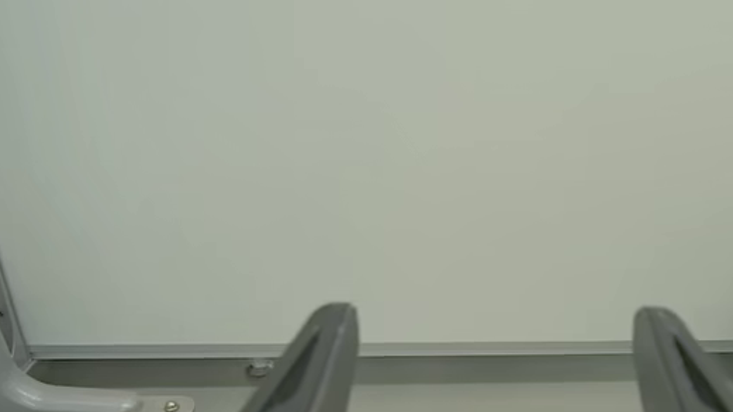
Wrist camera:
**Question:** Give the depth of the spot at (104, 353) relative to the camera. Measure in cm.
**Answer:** 90

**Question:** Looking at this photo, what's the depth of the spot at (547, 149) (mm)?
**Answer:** 777

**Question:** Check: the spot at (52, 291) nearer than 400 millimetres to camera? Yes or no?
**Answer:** No

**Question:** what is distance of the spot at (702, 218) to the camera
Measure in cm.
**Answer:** 80

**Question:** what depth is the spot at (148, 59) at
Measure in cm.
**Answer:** 76

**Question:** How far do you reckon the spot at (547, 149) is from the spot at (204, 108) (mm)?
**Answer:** 376

